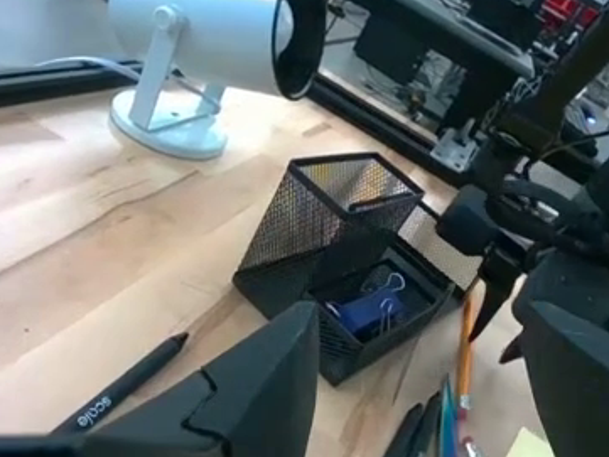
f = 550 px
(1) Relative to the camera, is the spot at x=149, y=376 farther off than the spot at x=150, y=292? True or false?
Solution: false
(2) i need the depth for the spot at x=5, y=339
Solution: 28.2 centimeters
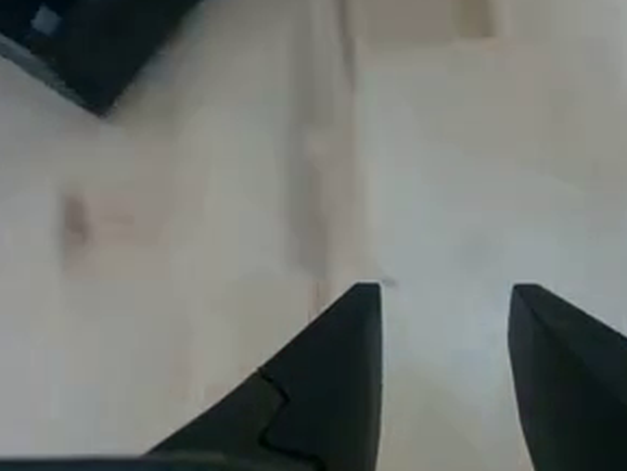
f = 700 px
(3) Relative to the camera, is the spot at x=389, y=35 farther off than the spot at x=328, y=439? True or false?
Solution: true
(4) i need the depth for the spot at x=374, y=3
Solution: 22.1 centimeters
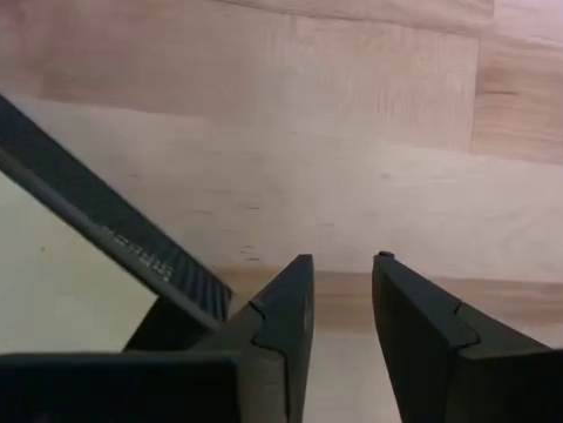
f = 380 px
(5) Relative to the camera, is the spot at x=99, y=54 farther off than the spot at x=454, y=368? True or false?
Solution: true
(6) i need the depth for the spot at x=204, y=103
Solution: 12.6 centimeters
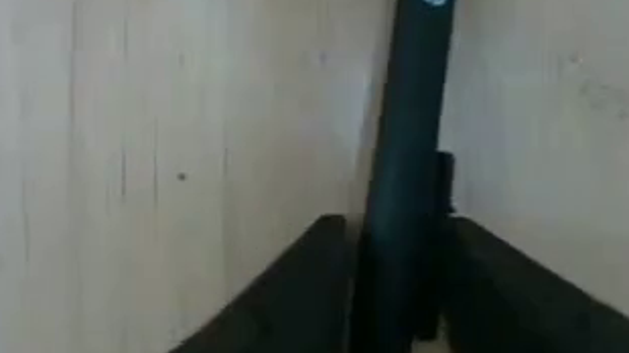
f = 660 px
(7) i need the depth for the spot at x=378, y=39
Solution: 11.3 centimeters
